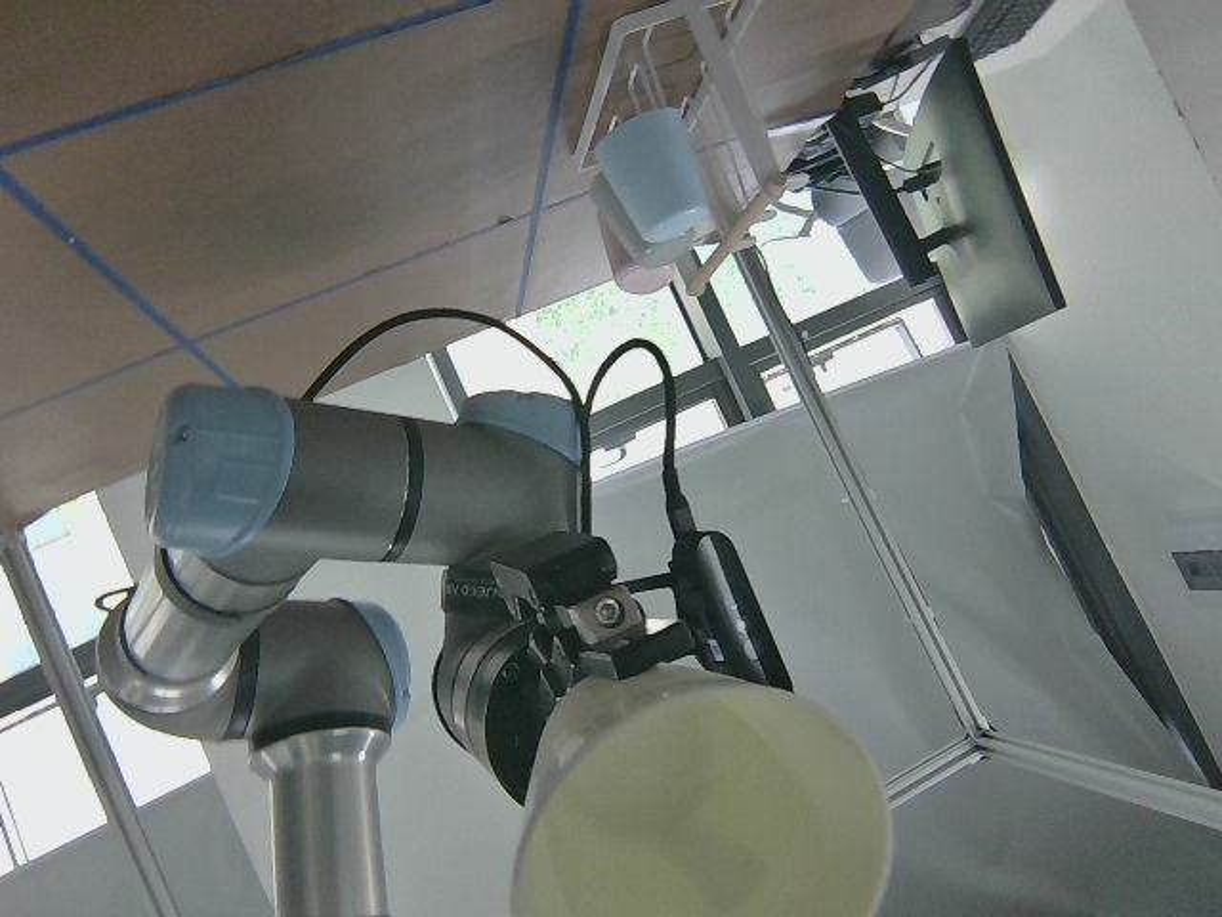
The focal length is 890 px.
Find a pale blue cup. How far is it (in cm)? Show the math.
Pixel: (646, 157)
Opposite edges: (631, 119), (679, 238)
Size in pixels = sqrt((679 - 631)^2 + (238 - 119)^2) = 128 px
Physical size: about 9.8 cm
Depth = focal length * physical size / size in pixels = 890 * 9.8 / 128 = 68.1 cm
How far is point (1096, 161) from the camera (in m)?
2.26
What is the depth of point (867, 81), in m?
1.23
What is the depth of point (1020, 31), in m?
1.38
